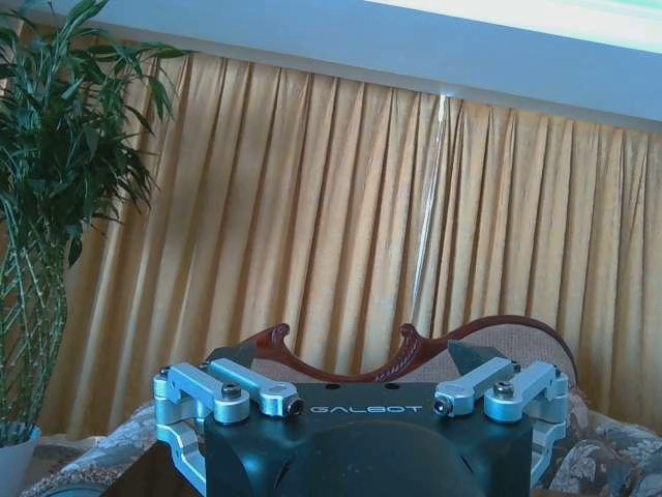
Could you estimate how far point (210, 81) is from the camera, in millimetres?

2413

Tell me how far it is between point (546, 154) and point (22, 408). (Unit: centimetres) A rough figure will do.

301

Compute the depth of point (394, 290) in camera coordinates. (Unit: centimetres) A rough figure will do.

234

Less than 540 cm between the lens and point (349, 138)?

Yes

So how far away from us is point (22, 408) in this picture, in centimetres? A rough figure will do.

161

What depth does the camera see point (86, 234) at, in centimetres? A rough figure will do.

221

